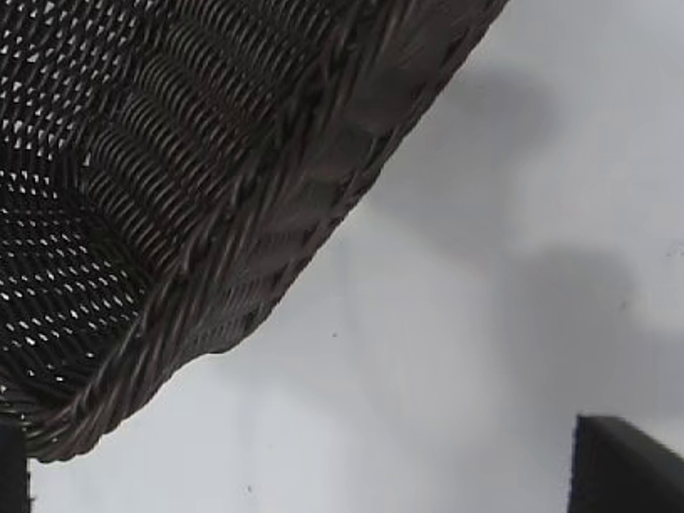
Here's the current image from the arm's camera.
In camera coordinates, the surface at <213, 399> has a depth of 32.2 cm.
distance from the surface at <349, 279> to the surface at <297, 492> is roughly 7.6 cm
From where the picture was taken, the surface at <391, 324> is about 29.1 cm away.
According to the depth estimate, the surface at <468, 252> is 28.3 cm from the camera.
